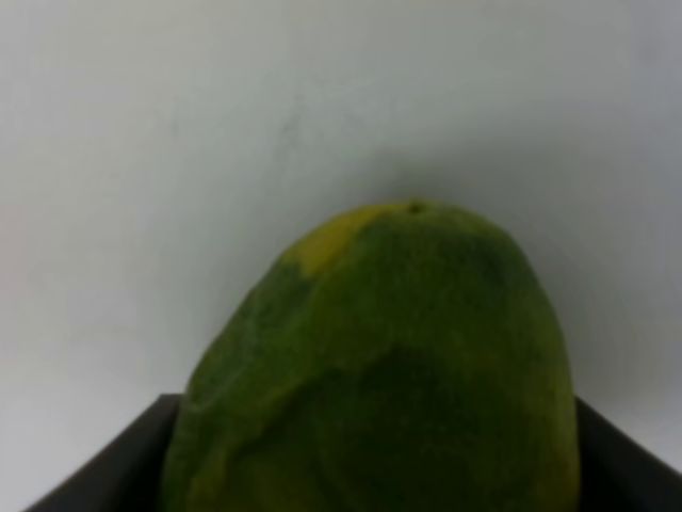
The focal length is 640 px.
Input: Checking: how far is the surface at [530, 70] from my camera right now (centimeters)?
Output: 11
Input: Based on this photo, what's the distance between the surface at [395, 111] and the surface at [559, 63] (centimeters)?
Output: 3
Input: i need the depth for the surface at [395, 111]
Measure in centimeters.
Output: 12
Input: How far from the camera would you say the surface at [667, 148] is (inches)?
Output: 5
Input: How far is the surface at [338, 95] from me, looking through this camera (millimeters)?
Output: 116
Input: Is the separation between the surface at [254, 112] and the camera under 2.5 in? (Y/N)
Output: N
